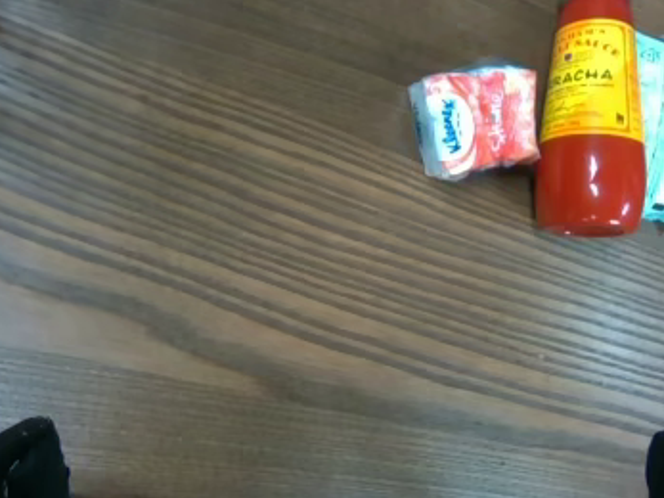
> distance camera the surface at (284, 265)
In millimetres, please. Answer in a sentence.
The surface at (284, 265) lies at roughly 338 mm from the camera.
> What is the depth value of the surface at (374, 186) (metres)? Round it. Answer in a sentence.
The camera sees the surface at (374, 186) at a depth of 0.35 m.
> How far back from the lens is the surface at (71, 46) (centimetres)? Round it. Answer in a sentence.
In camera coordinates, the surface at (71, 46) has a depth of 31 cm.
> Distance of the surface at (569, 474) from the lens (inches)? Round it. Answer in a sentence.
The surface at (569, 474) is at a depth of 15 in.
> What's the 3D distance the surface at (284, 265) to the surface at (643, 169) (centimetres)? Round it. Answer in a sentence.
Measured in 3D, the distance from the surface at (284, 265) to the surface at (643, 169) is 20 cm.
